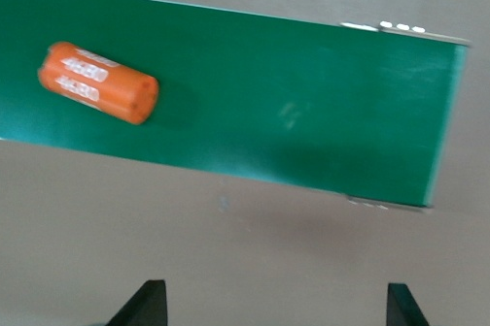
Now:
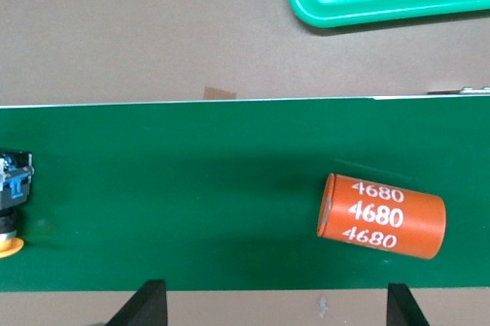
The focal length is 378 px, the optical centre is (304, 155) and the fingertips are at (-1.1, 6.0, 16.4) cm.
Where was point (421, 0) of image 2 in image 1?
out of view
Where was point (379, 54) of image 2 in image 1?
out of view
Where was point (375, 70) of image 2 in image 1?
[292, 3]
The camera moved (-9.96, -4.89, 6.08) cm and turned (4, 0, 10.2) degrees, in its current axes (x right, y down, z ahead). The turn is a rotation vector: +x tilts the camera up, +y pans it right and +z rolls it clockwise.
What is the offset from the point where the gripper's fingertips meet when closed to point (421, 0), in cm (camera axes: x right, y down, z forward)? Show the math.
In image 1: out of view, so can't triangulate
Depth ≈ 31.1 cm
Right of the camera ≈ 9.7 cm
Down from the camera ≈ -12.9 cm
From the fingertips = (right, down, depth) - fingertips = (9.7, -12.9, 31.1) - (-1.1, 6.0, 16.4) = (10.8, -18.9, 14.7) cm
Between the fingers? no
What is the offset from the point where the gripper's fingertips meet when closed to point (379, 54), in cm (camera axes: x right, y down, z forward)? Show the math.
In image 1: out of view, so can't triangulate
Depth ≈ 33.0 cm
Right of the camera = (x - centre x) · depth / focal length = (379 - 304) · 33.0 / 378 = 6.5 cm
Down from the camera = (y - centre y) · depth / focal length = (54 - 155) · 33.0 / 378 = -8.8 cm
From the fingertips = (right, down, depth) - fingertips = (6.5, -8.8, 33.0) - (-1.1, 6.0, 16.4) = (7.6, -14.8, 16.6) cm
Between the fingers? no
